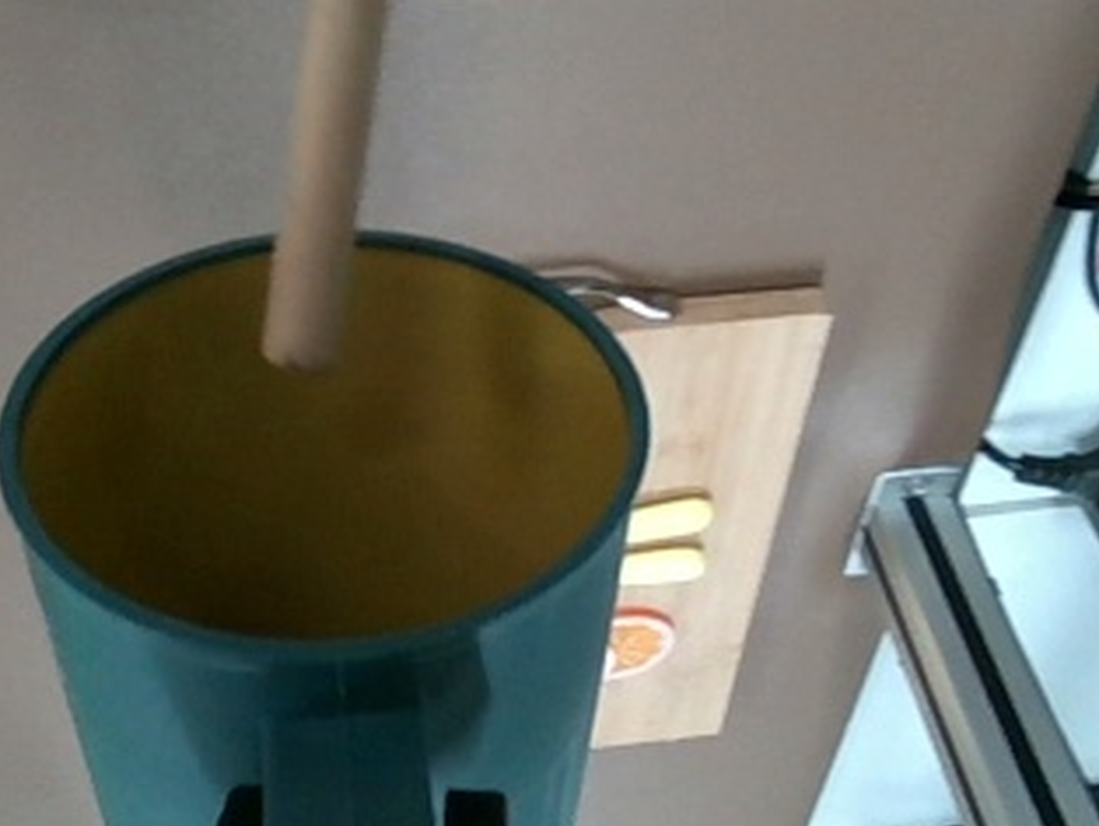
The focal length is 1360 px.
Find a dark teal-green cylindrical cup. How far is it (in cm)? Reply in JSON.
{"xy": [323, 586], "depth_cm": 22.6}
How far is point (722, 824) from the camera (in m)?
0.894
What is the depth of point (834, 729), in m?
0.816
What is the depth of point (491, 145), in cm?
46.6
